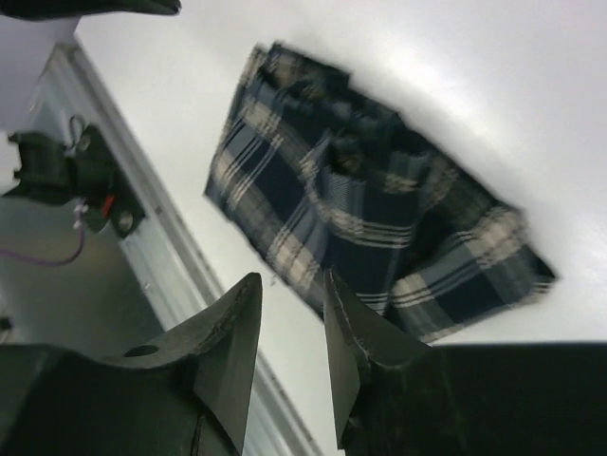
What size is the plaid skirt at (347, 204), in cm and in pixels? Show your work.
Real size ≈ 30.1 cm
Edge pixels: (230, 109), (485, 316)
Size in the image = √((485 - 230)² + (316 - 109)²) = 328 px
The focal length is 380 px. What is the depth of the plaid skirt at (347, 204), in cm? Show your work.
Depth = focal length × real size / size in the image = 380 × 30.1 / 328 = 34.9 cm
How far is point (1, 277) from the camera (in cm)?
83.2
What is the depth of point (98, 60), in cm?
60.5
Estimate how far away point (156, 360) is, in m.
0.06
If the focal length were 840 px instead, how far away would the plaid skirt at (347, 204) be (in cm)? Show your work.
Depth = focal length × real size / size in the image = 840 × 30.1 / 328 = 77.1 cm
